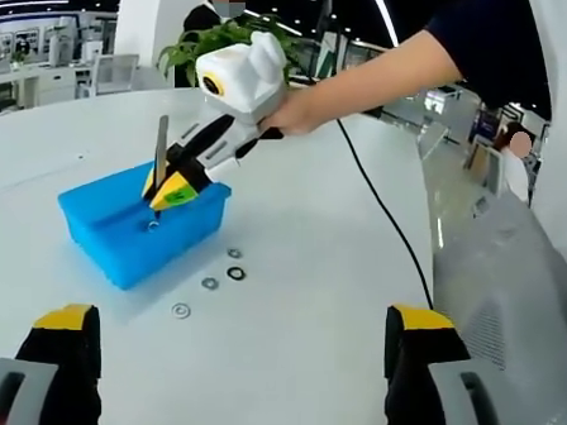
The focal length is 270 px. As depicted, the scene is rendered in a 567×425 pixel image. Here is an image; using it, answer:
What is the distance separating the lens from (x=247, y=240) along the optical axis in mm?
316

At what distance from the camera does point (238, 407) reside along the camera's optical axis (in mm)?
151

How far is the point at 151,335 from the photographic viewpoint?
0.179 m

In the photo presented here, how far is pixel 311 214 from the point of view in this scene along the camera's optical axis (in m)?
0.405

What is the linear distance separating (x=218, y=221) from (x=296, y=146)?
0.440 m

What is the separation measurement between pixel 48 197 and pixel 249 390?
13.71 inches

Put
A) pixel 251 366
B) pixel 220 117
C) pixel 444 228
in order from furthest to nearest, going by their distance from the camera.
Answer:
pixel 444 228 > pixel 220 117 > pixel 251 366

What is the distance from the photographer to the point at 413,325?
3.55 inches

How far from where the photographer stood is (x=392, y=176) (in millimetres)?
670

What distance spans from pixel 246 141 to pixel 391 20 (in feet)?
17.448

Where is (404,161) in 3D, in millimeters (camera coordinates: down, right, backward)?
(-166, 425, -851)

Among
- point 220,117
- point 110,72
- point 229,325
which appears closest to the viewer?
point 229,325

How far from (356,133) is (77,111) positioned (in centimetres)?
103.9

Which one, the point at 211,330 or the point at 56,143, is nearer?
the point at 211,330

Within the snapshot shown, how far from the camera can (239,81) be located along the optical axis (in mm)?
210

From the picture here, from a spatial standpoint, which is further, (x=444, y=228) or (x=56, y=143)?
(x=444, y=228)

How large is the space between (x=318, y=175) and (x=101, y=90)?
238.1 cm

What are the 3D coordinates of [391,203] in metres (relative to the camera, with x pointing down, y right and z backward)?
(-0.016, 0.221, -0.513)

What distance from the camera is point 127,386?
136 millimetres

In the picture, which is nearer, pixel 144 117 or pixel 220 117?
pixel 220 117

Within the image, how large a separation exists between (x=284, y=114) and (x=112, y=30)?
6.041 metres

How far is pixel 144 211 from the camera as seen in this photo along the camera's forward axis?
30.5 cm

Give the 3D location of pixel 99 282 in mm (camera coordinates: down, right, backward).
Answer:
(70, -167, -200)
